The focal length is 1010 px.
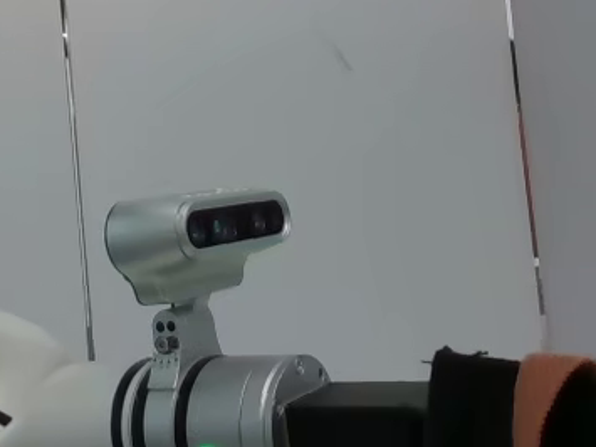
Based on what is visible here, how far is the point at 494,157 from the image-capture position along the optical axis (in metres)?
0.956

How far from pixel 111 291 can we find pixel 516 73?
429 millimetres

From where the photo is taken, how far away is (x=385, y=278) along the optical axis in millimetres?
917

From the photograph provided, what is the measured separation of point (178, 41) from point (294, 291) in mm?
240

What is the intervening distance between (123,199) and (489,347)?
14.24 inches

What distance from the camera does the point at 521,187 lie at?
96.2 cm

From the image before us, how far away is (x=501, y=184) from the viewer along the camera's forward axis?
95.6 centimetres

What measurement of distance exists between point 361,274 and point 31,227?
291mm

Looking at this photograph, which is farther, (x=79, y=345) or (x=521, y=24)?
(x=521, y=24)

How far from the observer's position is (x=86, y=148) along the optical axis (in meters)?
0.843

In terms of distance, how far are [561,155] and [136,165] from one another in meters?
0.378

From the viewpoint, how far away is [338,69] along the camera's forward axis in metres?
0.914

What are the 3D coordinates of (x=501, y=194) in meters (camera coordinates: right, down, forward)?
(0.189, -0.028, 0.955)

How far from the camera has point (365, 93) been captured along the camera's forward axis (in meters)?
0.920

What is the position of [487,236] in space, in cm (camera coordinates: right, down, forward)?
(17.6, 1.2, 94.9)

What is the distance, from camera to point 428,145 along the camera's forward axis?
936 mm

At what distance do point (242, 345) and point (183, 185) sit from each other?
0.147 m

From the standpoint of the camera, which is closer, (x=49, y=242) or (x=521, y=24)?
(x=49, y=242)

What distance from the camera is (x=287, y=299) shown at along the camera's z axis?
88.8 cm

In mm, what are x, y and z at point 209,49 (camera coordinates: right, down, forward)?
(-77, -151, 879)
